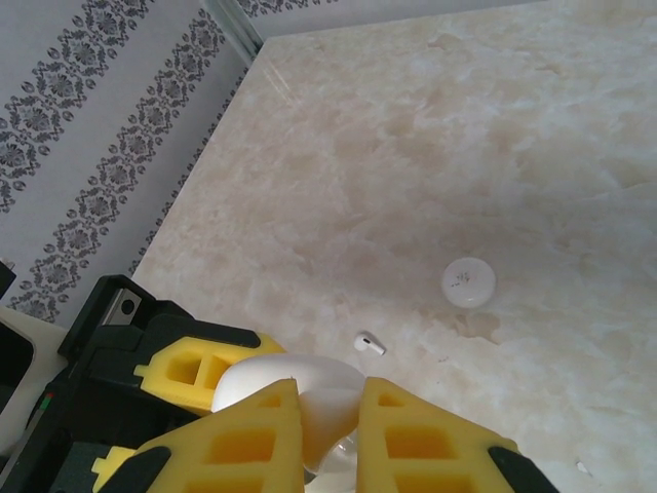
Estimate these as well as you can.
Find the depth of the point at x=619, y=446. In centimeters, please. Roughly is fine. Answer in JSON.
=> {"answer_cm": 29}
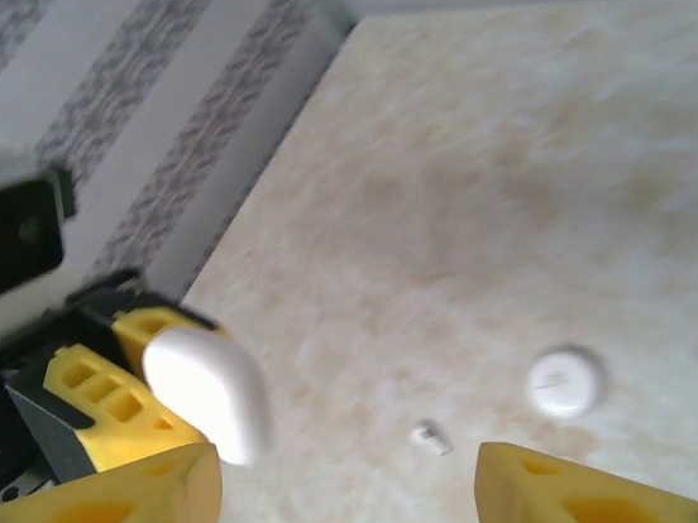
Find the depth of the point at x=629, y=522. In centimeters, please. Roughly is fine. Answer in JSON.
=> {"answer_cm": 7}
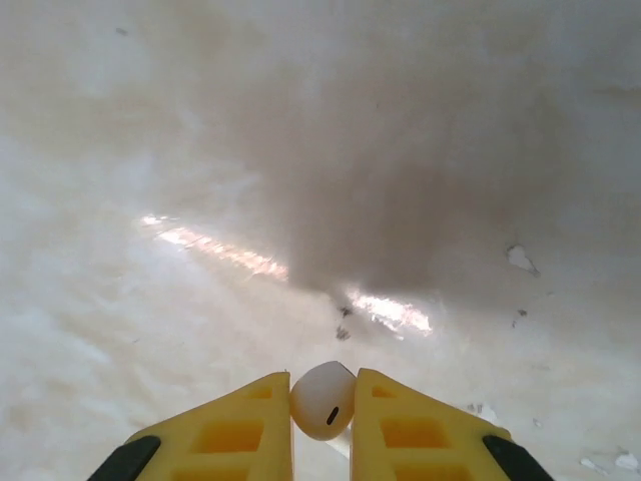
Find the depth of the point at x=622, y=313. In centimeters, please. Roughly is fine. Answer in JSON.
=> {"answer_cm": 11}
